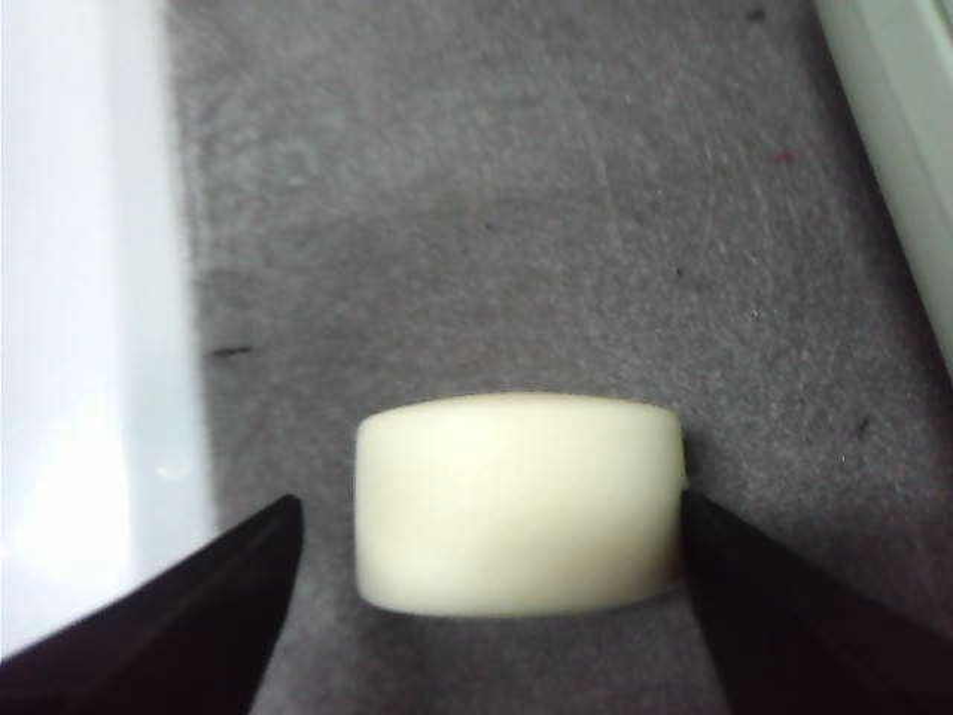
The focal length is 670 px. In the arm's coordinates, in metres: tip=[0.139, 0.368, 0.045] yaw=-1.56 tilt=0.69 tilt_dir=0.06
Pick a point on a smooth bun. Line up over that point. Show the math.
Smooth bun: pixel (520, 504)
Spot straight below the gripper: (493, 516)
Gap right in the image ≈ 0.005 m
Gap up in the image ≈ 0.000 m
Image right, in the arm's axes = (cos(yaw), sin(yaw)) = (cos(-1.56), sin(-1.56)) = (0.011, -1.000)
Image up, in the arm's axes = (-sin(yaw), cos(yaw)) = (1.000, 0.011)
Move = gap right × image right + gap up × image up = 0.005 × (0.011, -1.000) + 0.000 × (1.000, 0.011) = (0.000, -0.005) m
New position = tip + move = (0.139, 0.368) + (0.000, -0.005) = (0.139, 0.363) m
Length of the move = √(0.000² + (-0.005)²) = 0.005 m
Lined up to begin with (within 0.02 m)? 0.005 < 0.02, so yes
